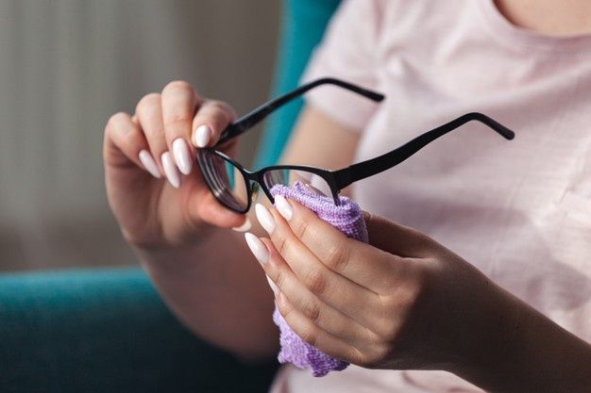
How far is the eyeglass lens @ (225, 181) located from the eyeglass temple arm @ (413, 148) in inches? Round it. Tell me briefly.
Approximately 7 inches.
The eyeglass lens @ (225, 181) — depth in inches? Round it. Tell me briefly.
Depth: 33 inches.
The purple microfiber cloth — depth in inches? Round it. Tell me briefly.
Estimated at 26 inches.
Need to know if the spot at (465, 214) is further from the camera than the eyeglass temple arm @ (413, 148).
Yes
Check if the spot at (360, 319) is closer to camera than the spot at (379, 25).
Yes
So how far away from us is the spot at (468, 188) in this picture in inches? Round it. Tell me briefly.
Roughly 35 inches from the viewpoint.
